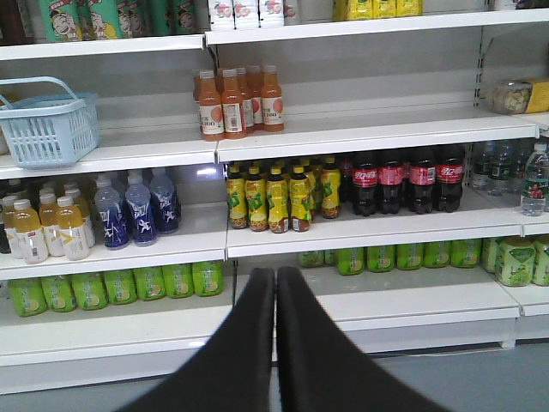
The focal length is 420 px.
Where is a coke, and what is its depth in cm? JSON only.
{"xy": [364, 165], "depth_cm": 133.4}
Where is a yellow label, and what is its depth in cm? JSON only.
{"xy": [538, 103], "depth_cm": 128.3}
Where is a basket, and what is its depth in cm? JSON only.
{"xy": [50, 130], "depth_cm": 104.2}
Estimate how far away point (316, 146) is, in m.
1.15
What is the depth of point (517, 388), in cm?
122.4
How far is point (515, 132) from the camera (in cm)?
117.0
